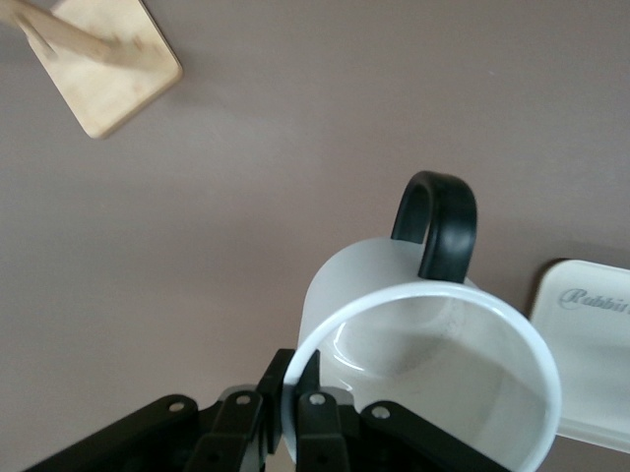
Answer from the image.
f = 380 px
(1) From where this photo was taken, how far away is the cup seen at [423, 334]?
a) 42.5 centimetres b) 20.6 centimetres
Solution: b
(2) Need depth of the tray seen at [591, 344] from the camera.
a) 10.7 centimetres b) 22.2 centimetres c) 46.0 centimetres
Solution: c
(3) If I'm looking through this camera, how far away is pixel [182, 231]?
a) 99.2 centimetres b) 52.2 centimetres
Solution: b
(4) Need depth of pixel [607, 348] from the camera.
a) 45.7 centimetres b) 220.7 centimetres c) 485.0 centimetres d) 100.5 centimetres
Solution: a
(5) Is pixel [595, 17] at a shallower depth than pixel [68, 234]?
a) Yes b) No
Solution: a
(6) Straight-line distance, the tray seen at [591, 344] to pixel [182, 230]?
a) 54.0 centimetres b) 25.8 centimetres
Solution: a
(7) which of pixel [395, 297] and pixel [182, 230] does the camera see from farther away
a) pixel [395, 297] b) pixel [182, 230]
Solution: b
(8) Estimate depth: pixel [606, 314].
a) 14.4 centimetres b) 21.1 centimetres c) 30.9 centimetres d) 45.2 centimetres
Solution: d
